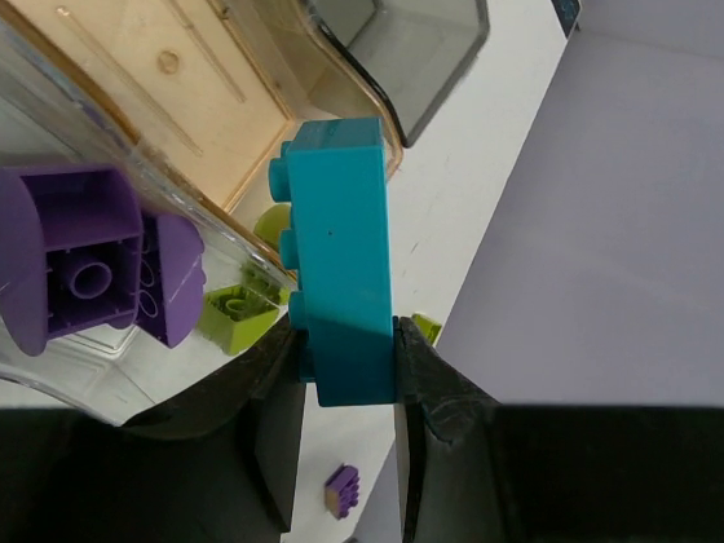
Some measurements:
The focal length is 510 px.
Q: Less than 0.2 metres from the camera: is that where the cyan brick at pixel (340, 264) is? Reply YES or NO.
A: YES
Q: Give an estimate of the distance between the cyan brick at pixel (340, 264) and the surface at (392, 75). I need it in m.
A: 0.182
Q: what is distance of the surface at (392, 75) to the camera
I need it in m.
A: 0.262
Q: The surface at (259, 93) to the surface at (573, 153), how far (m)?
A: 0.468
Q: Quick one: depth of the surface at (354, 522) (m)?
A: 0.668
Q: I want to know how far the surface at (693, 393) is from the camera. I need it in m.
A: 0.532
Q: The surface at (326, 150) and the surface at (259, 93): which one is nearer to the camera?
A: surface at (326, 150)
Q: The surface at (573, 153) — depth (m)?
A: 0.594
